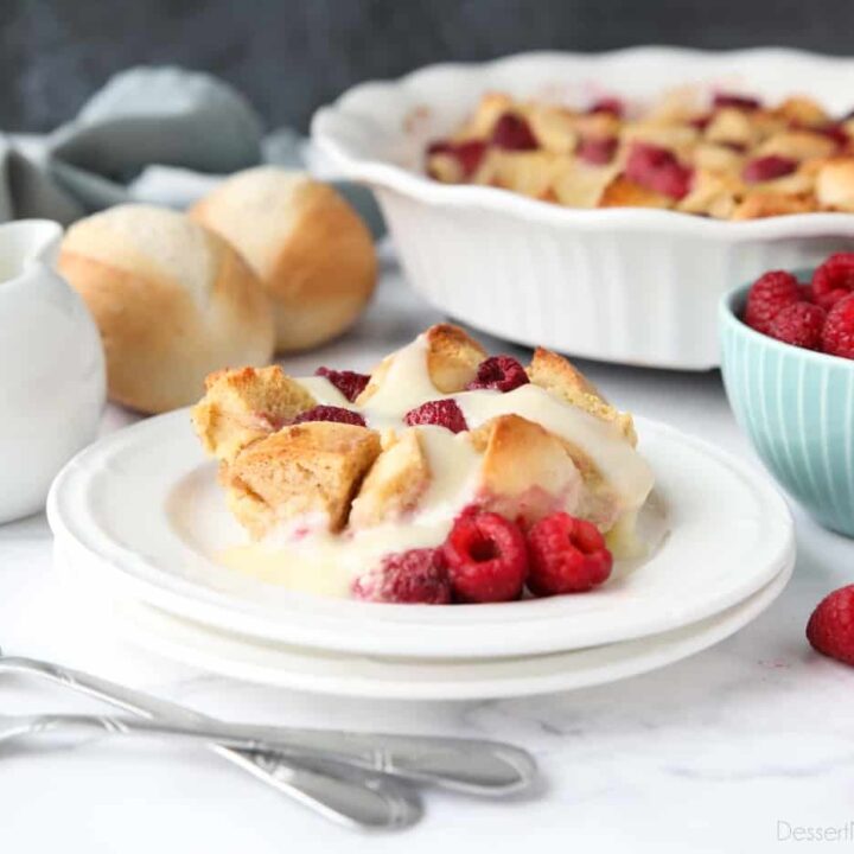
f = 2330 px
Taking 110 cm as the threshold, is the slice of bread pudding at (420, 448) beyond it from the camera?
no
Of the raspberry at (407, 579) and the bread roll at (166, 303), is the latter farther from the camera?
yes
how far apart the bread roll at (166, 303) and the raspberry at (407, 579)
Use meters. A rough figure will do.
0.23 m
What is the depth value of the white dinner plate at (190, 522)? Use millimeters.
614 mm
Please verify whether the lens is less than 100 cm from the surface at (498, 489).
yes
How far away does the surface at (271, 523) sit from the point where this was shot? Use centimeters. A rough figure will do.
59 cm
